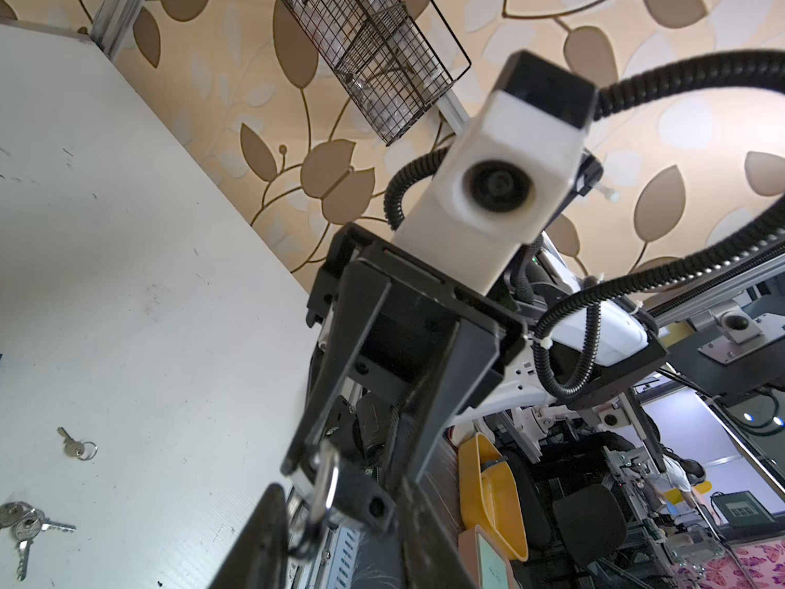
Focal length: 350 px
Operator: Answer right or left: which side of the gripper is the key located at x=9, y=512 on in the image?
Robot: Left.
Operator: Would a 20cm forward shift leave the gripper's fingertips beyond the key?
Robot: Yes.
